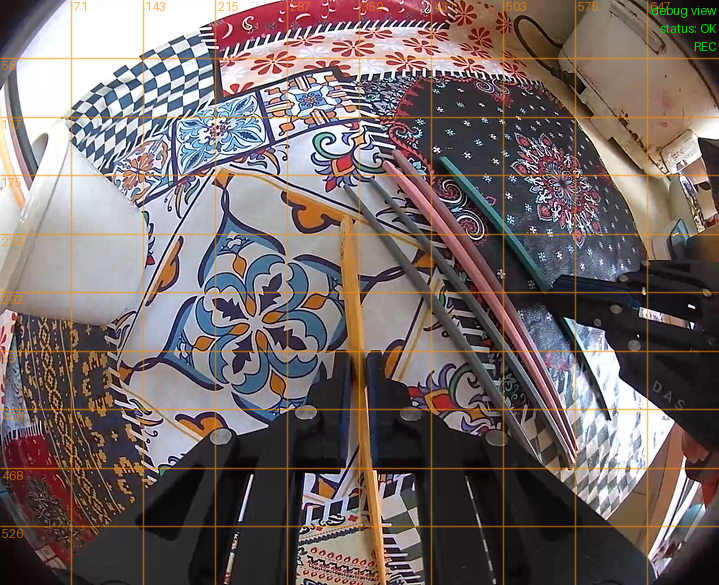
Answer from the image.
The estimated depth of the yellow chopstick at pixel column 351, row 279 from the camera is 5.1 in.
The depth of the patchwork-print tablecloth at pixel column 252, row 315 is 5.0 in.
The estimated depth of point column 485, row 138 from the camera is 6.6 in.
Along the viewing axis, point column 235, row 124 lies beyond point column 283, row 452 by 3.5 in.
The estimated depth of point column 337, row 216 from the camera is 5.6 in.
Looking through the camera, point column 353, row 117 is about 6.2 in away.
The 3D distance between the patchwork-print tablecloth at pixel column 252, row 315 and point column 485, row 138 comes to 7.7 in.
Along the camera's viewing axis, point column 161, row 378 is 4.6 in out.
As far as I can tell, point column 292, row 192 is 5.6 in from the camera.
